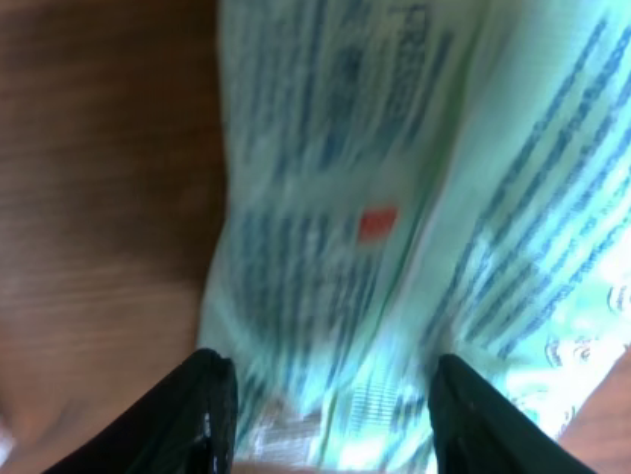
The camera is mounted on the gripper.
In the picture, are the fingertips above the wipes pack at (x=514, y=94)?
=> no
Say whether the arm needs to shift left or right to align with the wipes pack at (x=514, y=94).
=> right
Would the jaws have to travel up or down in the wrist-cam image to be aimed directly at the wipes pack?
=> up
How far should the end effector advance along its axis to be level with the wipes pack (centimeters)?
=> 1.0
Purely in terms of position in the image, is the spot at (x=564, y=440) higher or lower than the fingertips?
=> lower
